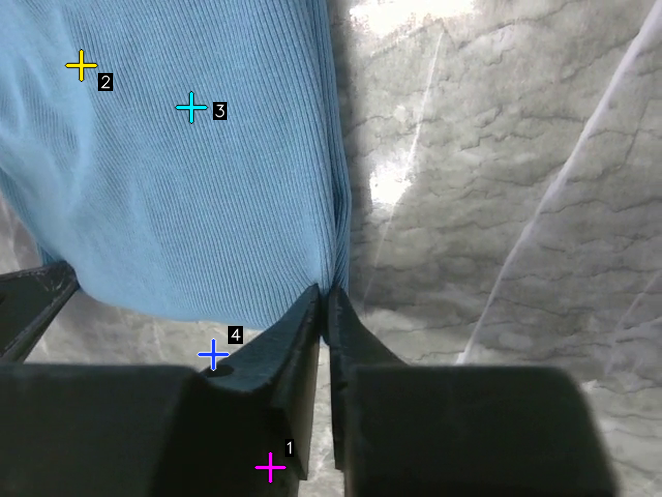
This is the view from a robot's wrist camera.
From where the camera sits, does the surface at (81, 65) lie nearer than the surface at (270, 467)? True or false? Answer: false
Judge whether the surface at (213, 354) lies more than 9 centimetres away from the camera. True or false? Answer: true
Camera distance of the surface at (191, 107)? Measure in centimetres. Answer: 14.3 centimetres
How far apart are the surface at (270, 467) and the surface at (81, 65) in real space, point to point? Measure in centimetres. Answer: 15.8 centimetres
